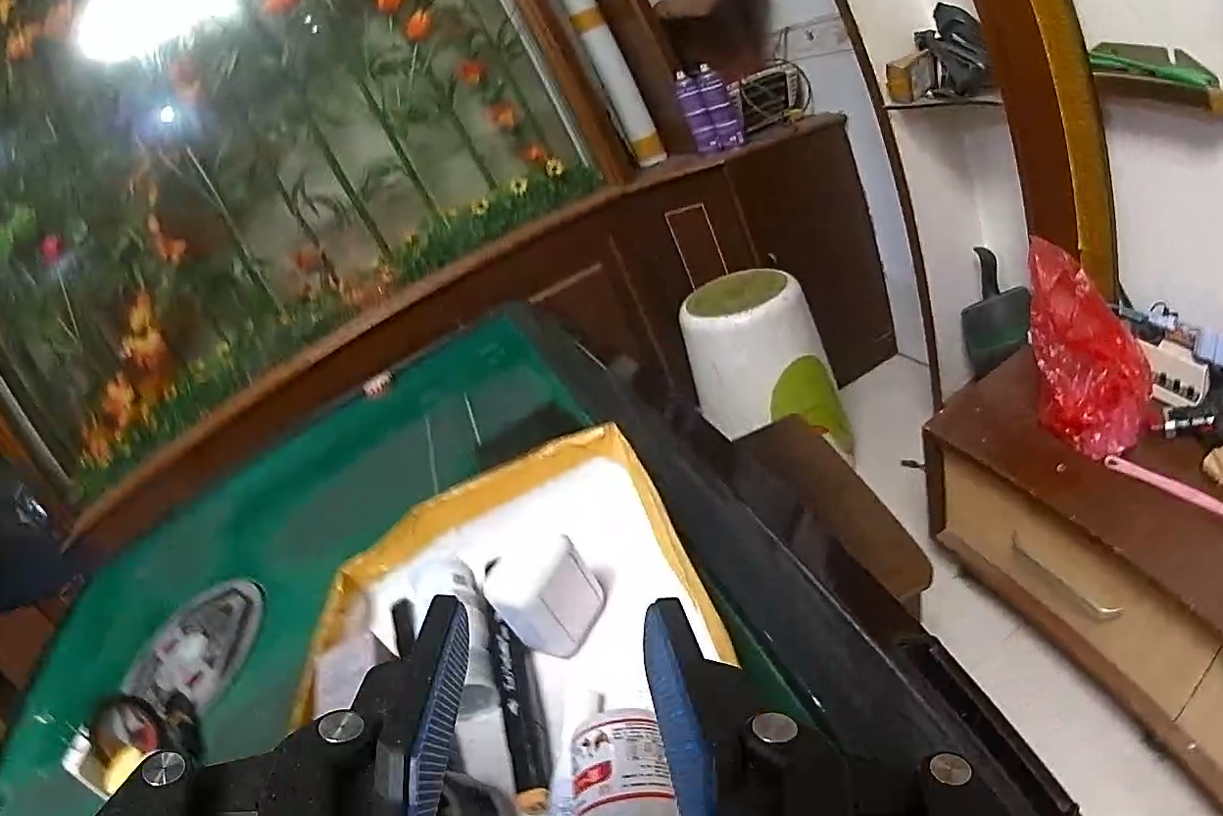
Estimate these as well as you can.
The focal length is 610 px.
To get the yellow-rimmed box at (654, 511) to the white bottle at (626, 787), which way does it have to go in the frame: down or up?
down
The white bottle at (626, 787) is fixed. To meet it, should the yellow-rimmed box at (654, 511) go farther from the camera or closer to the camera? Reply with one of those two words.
closer
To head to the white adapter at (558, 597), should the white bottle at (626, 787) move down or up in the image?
up
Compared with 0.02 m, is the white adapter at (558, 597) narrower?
no
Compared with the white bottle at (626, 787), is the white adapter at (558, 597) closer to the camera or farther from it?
farther
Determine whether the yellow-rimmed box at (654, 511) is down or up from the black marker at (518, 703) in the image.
up
